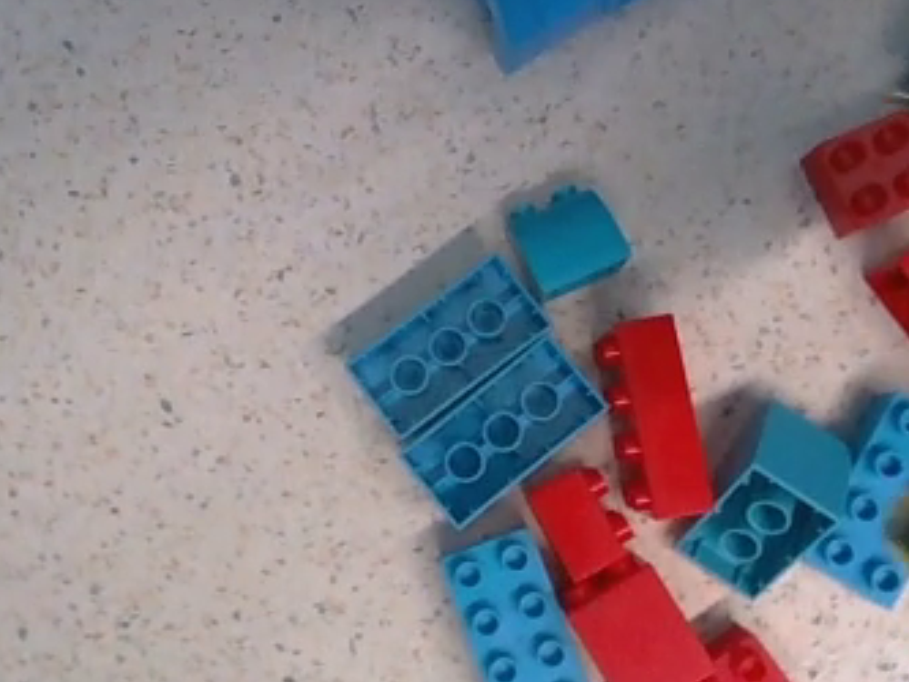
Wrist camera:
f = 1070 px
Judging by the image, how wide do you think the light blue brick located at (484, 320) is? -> 3.1 centimeters
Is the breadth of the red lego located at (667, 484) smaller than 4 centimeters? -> yes
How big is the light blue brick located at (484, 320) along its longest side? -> 6.3 centimeters
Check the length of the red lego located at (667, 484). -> 6.3 centimeters
